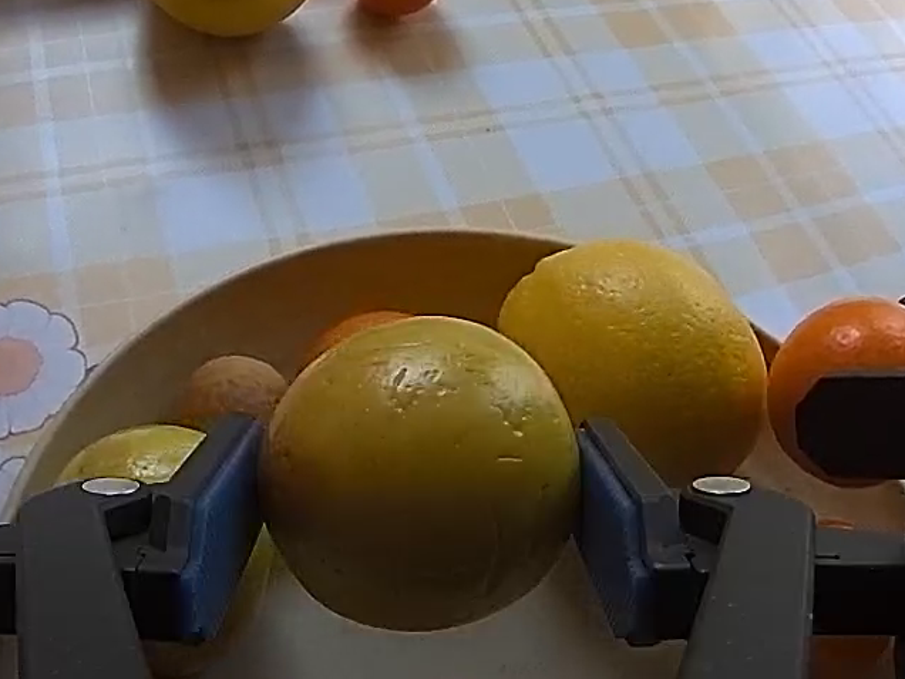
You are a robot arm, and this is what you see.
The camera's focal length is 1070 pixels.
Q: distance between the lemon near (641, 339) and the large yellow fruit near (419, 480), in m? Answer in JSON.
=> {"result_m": 0.090}
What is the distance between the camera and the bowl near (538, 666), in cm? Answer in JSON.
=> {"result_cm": 20.3}
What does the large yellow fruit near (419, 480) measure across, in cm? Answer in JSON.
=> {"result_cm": 4.1}
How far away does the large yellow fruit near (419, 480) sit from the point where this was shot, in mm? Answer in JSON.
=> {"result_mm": 127}
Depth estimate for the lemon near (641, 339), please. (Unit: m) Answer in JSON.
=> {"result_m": 0.205}
